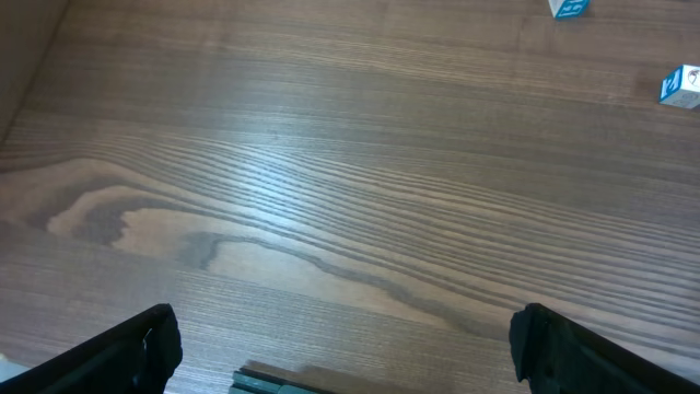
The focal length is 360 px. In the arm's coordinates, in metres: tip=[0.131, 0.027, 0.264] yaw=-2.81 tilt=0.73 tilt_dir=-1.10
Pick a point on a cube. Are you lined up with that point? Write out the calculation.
Cube: pixel (681, 82)
Spot straight below the gripper: (381, 301)
Gap right in the image ≈ 0.300 m
Gap up in the image ≈ 0.212 m
Image right, in the arm's axes = (cos(yaw), sin(yaw)) = (cos(-2.81), sin(-2.81)) = (-0.946, -0.326)
Image up, in the arm's axes = (-sin(yaw), cos(yaw)) = (0.326, -0.946)
Move = gap right × image right + gap up × image up = 0.300 × (-0.946, -0.326) + 0.212 × (0.326, -0.946) = (-0.215, -0.298) m
Target = tip + move = (0.131, 0.027) + (-0.215, -0.298) = (-0.084, -0.271) m
Length of the move = √((-0.215)² + (-0.298)²) = 0.367 m
Lined up (within 0.02 m)? 0.367 ≥ 0.02, so no
